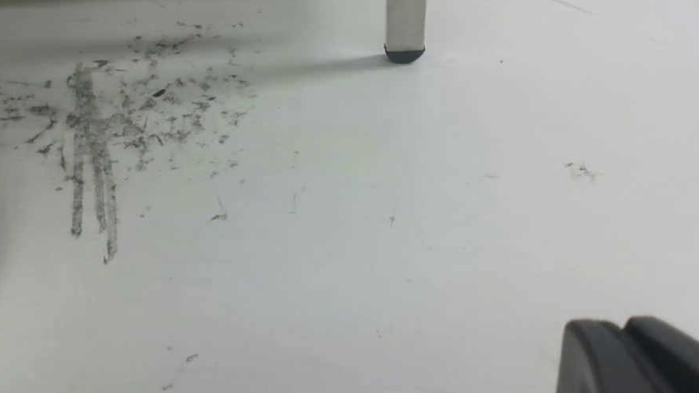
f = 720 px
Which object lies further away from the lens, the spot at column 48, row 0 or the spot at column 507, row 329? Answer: the spot at column 48, row 0
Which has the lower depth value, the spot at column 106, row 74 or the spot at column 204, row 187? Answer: the spot at column 204, row 187
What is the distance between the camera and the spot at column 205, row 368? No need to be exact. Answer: approximately 11 inches
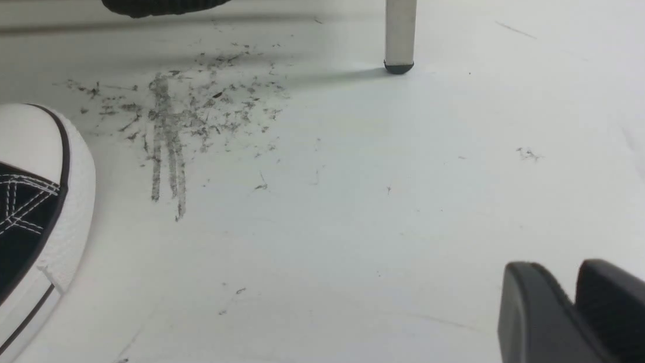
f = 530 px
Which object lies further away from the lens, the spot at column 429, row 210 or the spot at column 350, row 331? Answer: the spot at column 429, row 210
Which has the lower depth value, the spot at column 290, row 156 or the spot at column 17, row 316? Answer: the spot at column 17, row 316
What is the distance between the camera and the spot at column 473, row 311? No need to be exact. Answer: approximately 10 inches
